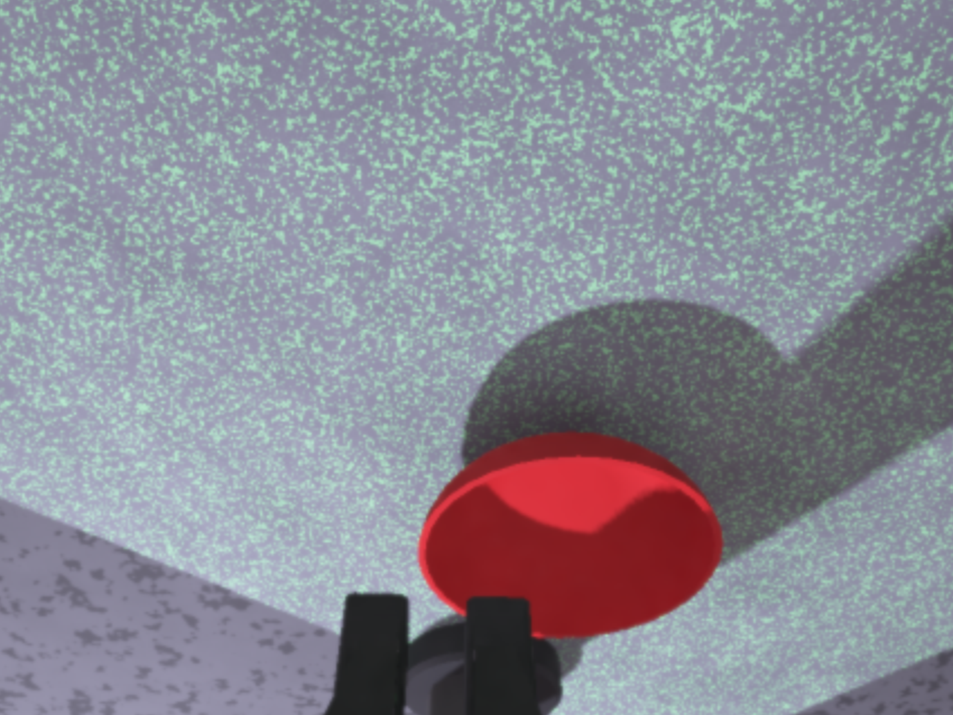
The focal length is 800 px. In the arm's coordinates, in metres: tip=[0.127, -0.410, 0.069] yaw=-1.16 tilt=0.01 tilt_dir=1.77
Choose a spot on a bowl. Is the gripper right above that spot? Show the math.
Bowl: pixel (572, 534)
Going straight down, the gripper lands at: (457, 151)
Error right in the image ≈ 0.059 m
Error up in the image ≈ -0.184 m
Image right, in the arm's axes = (cos(yaw), sin(yaw)) = (cos(-1.16), sin(-1.16)) = (0.399, -0.917)
Image up, in the arm's axes = (-sin(yaw), cos(yaw)) = (0.917, 0.399)
Move = error right · image right + error up · image up = 0.059 · (0.399, -0.917) + (-0.184) · (0.917, 0.399) = (-0.145, -0.128) m
Goal = tip + move = (0.127, -0.410) + (-0.145, -0.128) = (-0.018, -0.538) m
Distance to move = √((-0.145)² + (-0.128)²) = 0.193 m
Lined up (within 0.02 m)? 0.193 ≥ 0.02, so no
